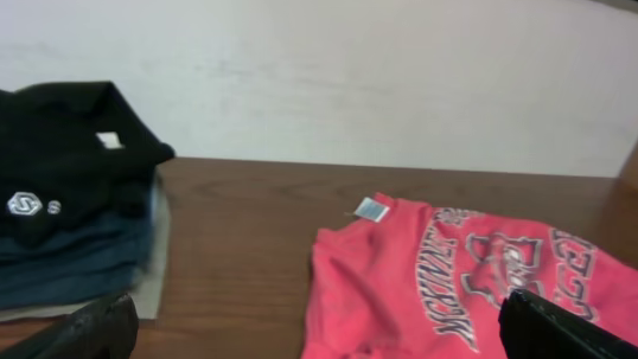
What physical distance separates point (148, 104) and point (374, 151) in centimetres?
37.8

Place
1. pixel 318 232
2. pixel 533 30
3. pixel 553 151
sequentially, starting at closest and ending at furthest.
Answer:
1. pixel 318 232
2. pixel 533 30
3. pixel 553 151

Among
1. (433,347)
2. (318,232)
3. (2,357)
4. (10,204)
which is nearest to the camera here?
(2,357)

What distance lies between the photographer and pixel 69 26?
18.84 inches

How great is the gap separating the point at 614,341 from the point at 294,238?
403 millimetres

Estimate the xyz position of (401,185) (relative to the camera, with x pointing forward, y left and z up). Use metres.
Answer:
(0.662, -0.142, -0.010)

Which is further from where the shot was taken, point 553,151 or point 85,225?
point 553,151

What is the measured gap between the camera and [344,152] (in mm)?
680

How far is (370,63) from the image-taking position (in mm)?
615

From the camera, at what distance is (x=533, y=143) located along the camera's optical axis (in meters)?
0.801

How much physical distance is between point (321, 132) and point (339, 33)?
15.9 cm

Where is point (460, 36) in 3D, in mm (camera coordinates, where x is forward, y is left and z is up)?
(638, -237, 240)

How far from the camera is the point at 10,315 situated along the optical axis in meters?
0.290

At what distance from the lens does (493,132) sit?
29.70 inches

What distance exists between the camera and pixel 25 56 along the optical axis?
48.0 centimetres

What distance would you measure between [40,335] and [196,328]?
27.6 centimetres

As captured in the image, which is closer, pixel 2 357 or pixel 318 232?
pixel 2 357

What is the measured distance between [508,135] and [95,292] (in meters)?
0.749

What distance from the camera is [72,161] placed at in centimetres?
31.6

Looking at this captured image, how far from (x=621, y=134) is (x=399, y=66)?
24.14 inches

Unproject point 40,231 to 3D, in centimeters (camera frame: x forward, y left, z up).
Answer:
(28.5, 20.7, -3.9)

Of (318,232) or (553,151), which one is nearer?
(318,232)

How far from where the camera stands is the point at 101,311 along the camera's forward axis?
0.081 m
